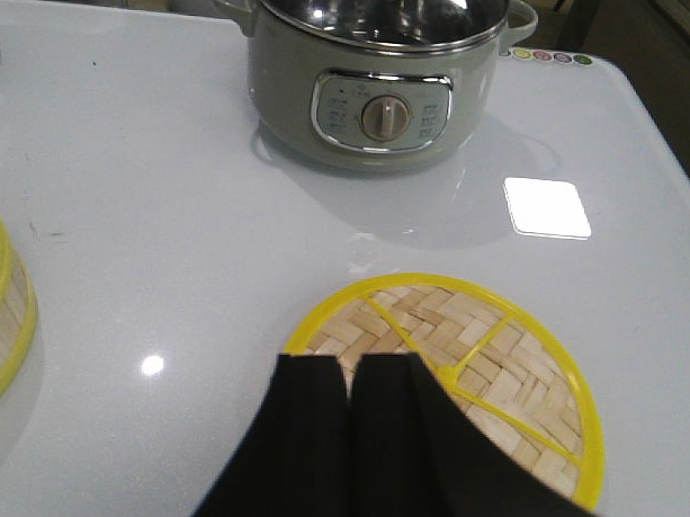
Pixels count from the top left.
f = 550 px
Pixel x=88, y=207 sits 47.8 centimetres from the camera.
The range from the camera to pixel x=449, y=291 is 43.5 centimetres.
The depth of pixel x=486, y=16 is 49.9 centimetres.
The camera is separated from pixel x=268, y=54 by 47.6 centimetres.
